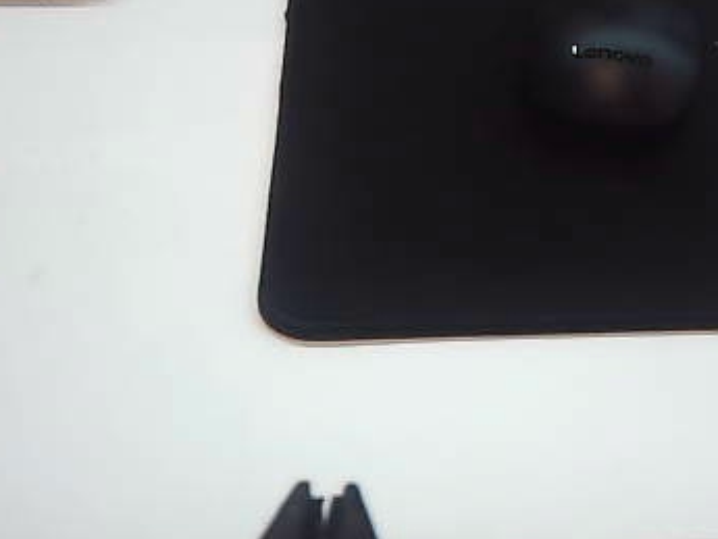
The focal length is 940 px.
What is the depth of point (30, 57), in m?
0.367
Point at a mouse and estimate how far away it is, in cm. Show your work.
Location: (610, 63)
Endpoints: (539, 29), (695, 81)
Size in pixels = √((695 − 539)² + (81 − 29)²) = 164 px
Real size ≈ 5.7 cm
Depth = focal length × real size ÷ size in pixels = 940 × 5.7 ÷ 164 = 32.7 cm
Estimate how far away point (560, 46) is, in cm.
33.1
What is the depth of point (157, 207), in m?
0.302
